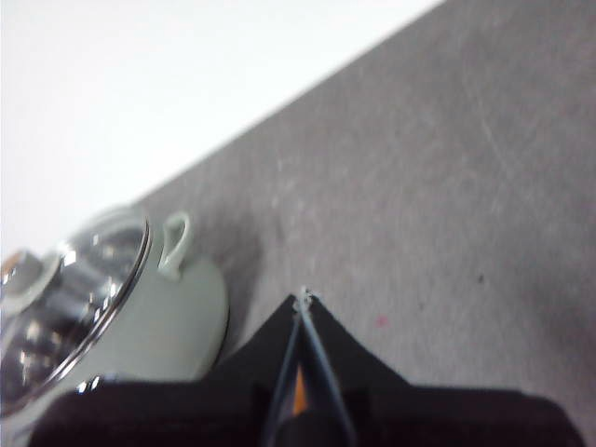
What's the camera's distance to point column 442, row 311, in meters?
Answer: The depth is 0.339 meters.
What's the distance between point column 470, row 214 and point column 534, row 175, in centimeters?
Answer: Approximately 6.3 centimeters.
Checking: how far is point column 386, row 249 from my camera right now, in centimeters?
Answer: It's about 41.4 centimeters away.
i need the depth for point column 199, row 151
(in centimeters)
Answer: 81.0 centimeters or so.
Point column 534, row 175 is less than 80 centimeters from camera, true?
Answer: yes
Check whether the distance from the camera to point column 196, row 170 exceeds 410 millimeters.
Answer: yes
